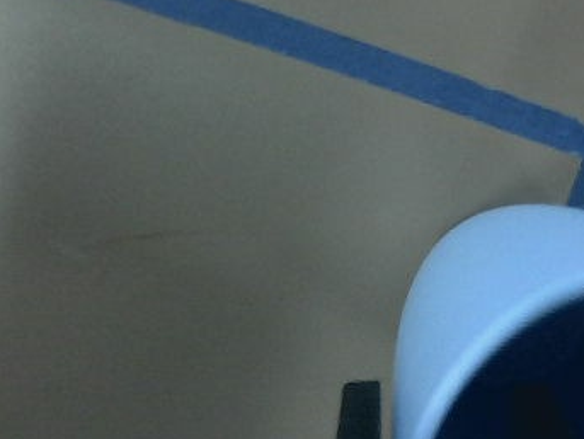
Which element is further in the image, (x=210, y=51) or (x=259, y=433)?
(x=259, y=433)

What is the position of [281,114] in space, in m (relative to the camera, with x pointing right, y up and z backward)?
(-0.003, 0.028, -0.214)

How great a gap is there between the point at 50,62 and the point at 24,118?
16 mm

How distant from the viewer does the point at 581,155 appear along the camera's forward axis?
0.215 meters

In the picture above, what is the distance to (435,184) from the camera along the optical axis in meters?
0.218

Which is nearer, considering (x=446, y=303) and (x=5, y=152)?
(x=446, y=303)

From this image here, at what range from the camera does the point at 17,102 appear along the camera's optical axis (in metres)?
0.215

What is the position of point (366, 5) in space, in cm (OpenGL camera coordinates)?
(2.0, 5.7, -20.7)

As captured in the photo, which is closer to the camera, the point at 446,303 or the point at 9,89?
the point at 446,303

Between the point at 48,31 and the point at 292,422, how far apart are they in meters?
0.126

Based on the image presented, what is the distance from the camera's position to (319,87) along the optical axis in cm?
21.2

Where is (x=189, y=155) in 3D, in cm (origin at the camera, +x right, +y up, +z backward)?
(-2.7, 1.7, -21.7)

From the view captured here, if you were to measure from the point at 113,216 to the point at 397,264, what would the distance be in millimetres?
79

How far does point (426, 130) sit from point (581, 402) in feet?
0.275

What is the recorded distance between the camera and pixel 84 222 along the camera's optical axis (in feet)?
0.726

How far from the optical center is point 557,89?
21.1 cm

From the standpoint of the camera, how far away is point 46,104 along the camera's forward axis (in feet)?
0.704

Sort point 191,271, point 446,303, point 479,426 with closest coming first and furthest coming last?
point 446,303 → point 479,426 → point 191,271

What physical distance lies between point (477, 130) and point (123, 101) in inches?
3.78

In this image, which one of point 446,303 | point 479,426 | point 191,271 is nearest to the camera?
point 446,303

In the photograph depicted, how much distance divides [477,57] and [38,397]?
153 millimetres

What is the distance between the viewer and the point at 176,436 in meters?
0.234

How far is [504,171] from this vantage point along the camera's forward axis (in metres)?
0.216
